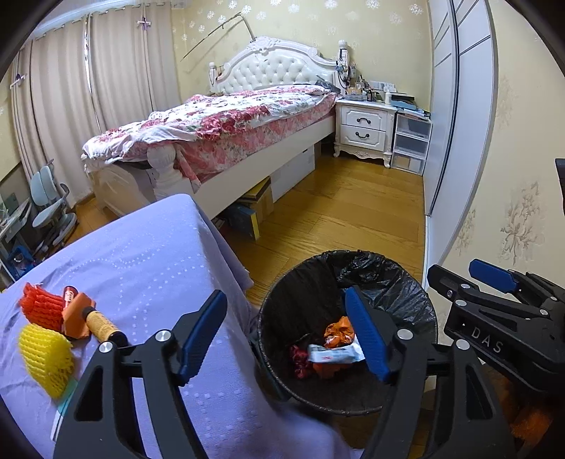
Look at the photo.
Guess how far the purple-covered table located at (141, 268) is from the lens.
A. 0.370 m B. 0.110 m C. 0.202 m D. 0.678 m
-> C. 0.202 m
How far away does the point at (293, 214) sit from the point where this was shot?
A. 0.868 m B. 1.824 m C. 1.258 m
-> C. 1.258 m
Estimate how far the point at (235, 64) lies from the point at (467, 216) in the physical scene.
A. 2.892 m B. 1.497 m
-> A. 2.892 m
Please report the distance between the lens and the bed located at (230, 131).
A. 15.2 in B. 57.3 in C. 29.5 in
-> C. 29.5 in
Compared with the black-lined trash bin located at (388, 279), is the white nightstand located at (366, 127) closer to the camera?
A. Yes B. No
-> B. No
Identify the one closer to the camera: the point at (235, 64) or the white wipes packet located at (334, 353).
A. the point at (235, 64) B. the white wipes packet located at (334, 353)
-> B. the white wipes packet located at (334, 353)
